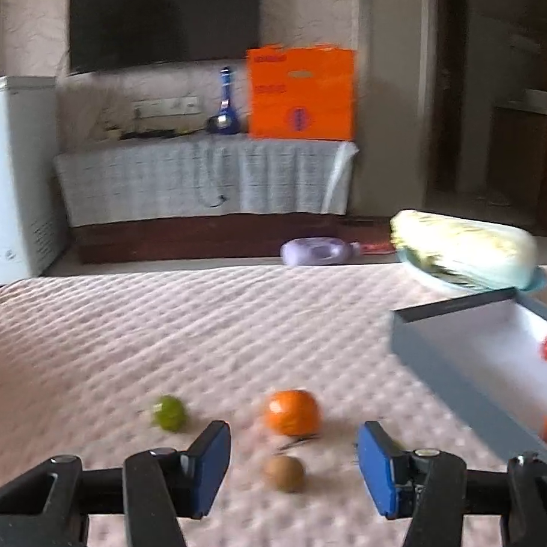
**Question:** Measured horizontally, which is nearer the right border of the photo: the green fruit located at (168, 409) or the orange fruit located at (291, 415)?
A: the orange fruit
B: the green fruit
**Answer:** A

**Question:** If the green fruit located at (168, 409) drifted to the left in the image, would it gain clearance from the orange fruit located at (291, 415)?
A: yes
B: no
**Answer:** A

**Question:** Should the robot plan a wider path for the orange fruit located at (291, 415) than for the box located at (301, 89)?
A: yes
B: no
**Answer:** B

